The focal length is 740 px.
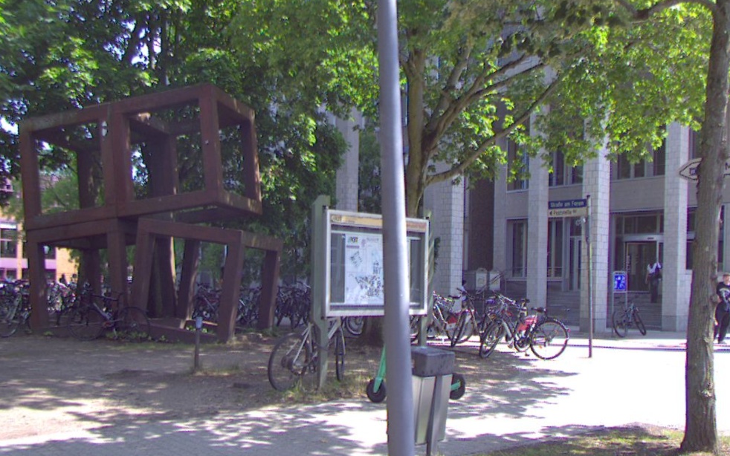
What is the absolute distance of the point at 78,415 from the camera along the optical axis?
266 inches

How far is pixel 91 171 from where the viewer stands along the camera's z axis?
16.9m

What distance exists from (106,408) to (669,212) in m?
23.1

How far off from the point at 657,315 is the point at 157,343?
19.6 m

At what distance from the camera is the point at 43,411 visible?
691cm

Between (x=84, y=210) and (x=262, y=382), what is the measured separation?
712 cm

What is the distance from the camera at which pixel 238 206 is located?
14648mm

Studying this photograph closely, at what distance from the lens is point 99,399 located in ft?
25.3

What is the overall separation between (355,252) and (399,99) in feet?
20.5

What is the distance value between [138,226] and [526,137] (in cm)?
816

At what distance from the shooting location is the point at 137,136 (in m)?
16.4

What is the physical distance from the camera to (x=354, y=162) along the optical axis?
99.4 ft

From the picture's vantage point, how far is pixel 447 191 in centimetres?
2620

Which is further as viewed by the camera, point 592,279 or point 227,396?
point 592,279

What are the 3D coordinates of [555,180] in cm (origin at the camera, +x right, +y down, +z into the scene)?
(898, -208, 3610)

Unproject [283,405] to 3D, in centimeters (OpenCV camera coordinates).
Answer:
(-86, 182, 769)

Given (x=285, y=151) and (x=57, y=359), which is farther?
(x=285, y=151)

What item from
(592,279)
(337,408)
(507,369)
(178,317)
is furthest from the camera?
(592,279)

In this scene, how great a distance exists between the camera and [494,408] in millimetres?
8124

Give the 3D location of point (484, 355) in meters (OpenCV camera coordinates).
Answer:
(2.11, 2.18, 13.14)

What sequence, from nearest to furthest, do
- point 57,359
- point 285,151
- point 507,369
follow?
point 57,359 < point 507,369 < point 285,151

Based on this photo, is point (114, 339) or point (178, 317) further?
point (178, 317)

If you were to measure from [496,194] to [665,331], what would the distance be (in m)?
16.5
